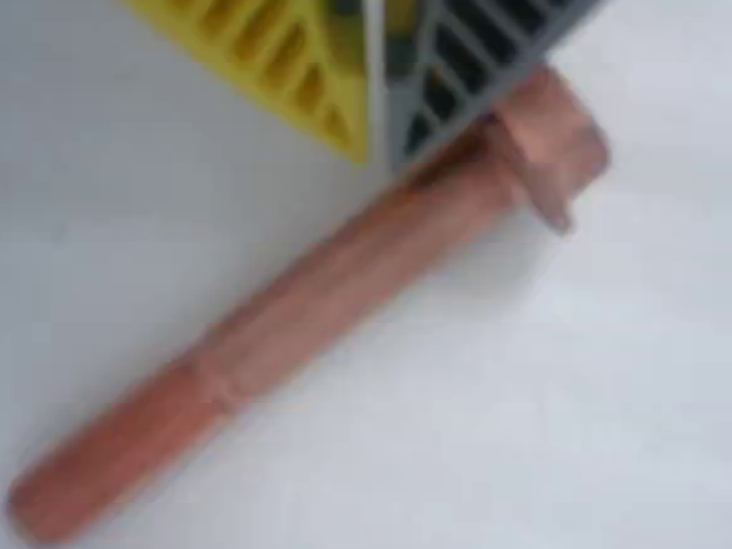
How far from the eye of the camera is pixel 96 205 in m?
0.167

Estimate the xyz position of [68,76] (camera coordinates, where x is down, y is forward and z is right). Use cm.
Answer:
(-6.0, 17.1, -9.0)

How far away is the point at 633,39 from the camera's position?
16.7 centimetres

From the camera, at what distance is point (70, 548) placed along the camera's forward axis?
157mm

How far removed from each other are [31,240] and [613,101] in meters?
0.174

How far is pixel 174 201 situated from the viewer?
16.6 centimetres

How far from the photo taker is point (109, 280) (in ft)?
0.537

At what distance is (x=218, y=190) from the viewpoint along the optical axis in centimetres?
16.7

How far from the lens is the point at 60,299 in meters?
0.164

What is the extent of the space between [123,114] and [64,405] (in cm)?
8.7

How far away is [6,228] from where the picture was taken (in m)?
0.168

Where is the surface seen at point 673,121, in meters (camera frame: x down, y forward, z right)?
(-0.043, 0.163, 0.087)

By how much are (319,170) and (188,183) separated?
0.039 metres

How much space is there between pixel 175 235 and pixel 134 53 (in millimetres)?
57
